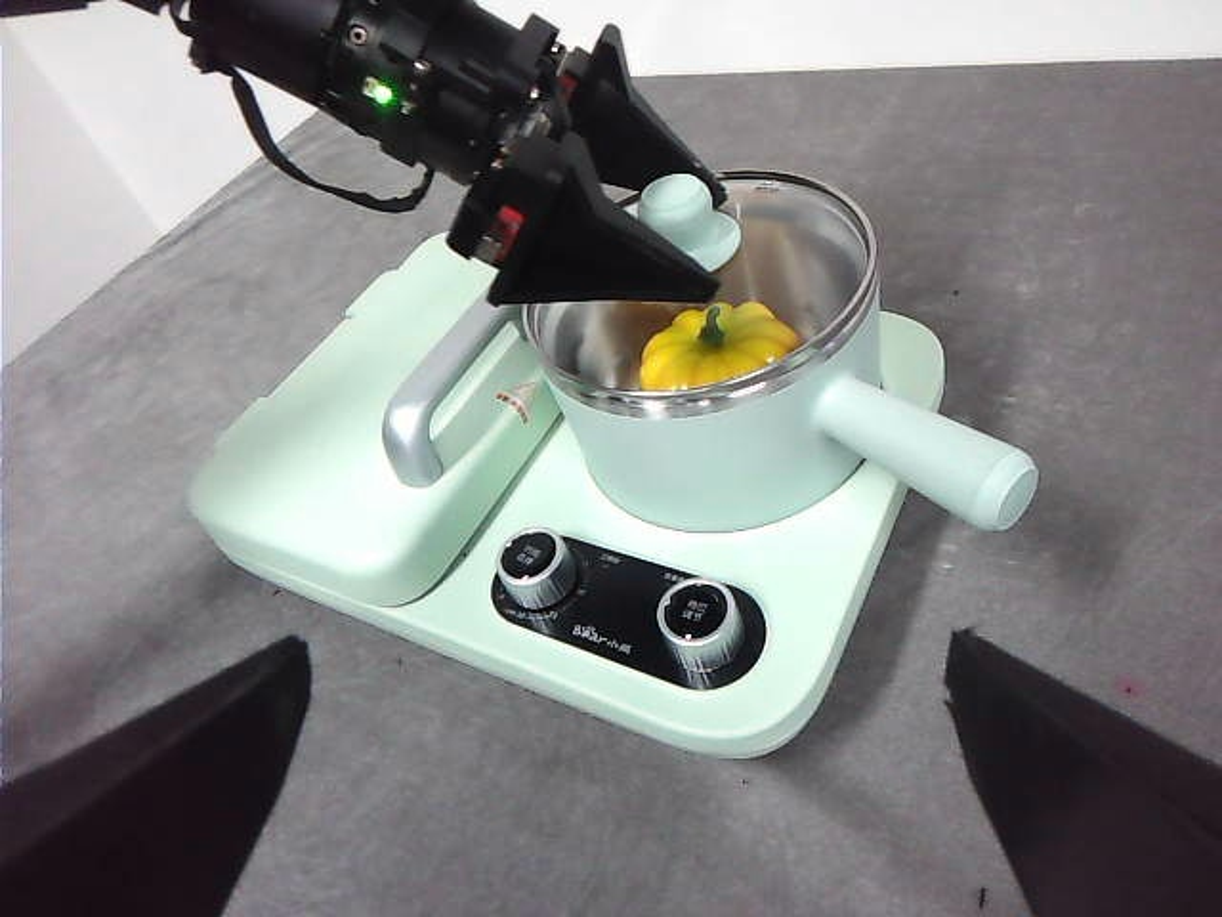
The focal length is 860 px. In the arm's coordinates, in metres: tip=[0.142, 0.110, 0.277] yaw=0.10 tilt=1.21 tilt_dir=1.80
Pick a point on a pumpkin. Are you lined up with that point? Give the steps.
Pumpkin: at (720, 344)
Going straight down, the gripper lands: below the picture
Gap right in the picture ≈ 0.000 m
Gap up in the picture ≈ 0.260 m
Picture right, in the arm's axes = (cos(yaw), sin(yaw)) = (cos(0.10), sin(0.10)) = (0.995, 0.100)
Picture up, in the arm's axes = (-sin(yaw), cos(yaw)) = (-0.100, 0.995)
Move = gap right * picture right + gap up * picture up = 0.000 * (0.995, 0.100) + 0.260 * (-0.100, 0.995) = (-0.026, 0.259) m
Target = tip + move = (0.142, 0.110) + (-0.026, 0.259) = (0.116, 0.369) m
Distance to move = sqrt((-0.026)^2 + 0.259^2) = 0.260 m
Lined up (within 0.02 m)? 0.260 >= 0.02, so no
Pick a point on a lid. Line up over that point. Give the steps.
Lid: at (774, 218)
Going straight down, the gripper lands: below the picture
Gap right in the picture ≈ 0.037 m
Gap up in the picture ≈ 0.300 m
Picture right, in the arm's axes = (cos(yaw), sin(yaw)) = (cos(0.10), sin(0.10)) = (0.995, 0.100)
Picture up, in the arm's axes = (-sin(yaw), cos(yaw)) = (-0.100, 0.995)
Move = gap right * picture right + gap up * picture up = 0.037 * (0.995, 0.100) + 0.300 * (-0.100, 0.995) = (0.007, 0.302) m
Target = tip + move = (0.142, 0.110) + (0.007, 0.302) = (0.149, 0.412) m
Distance to move = sqrt(0.007^2 + 0.302^2) = 0.302 m
Already lined up (within 0.02 m)? 0.302 >= 0.02, so no
